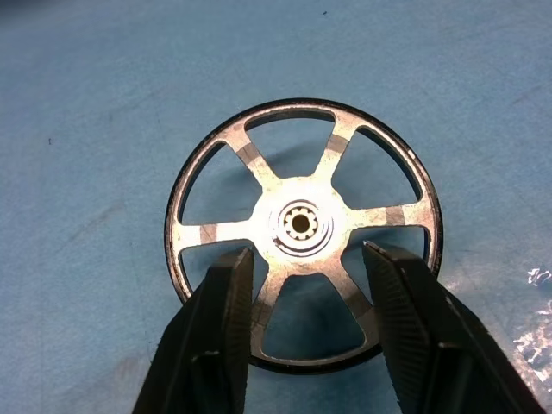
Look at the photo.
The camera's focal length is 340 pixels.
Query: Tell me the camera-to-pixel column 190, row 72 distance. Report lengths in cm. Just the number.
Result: 19.5
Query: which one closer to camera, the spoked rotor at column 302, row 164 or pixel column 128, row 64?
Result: spoked rotor at column 302, row 164
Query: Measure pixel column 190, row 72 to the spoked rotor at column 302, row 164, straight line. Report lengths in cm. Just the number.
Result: 9.6
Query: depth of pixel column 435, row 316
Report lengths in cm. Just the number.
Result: 6.8
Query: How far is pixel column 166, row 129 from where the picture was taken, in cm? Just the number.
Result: 17.3
